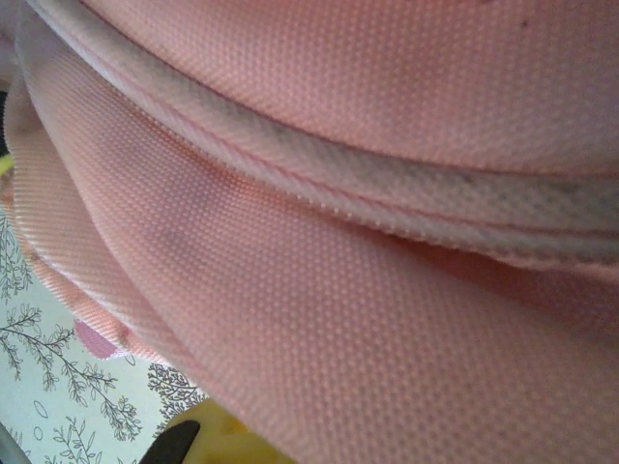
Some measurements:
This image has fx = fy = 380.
distance camera to the spot at (x=69, y=320) = 0.175 meters
the spot at (x=123, y=410) depth estimate = 0.160 meters
depth reading for the spot at (x=3, y=156) = 0.091 meters
deeper of the spot at (x=27, y=374) and the spot at (x=172, y=408) = the spot at (x=27, y=374)
distance the spot at (x=146, y=362) to the spot at (x=31, y=359) = 0.075 meters
distance from the spot at (x=69, y=320) to the spot at (x=172, y=408) = 0.070 meters
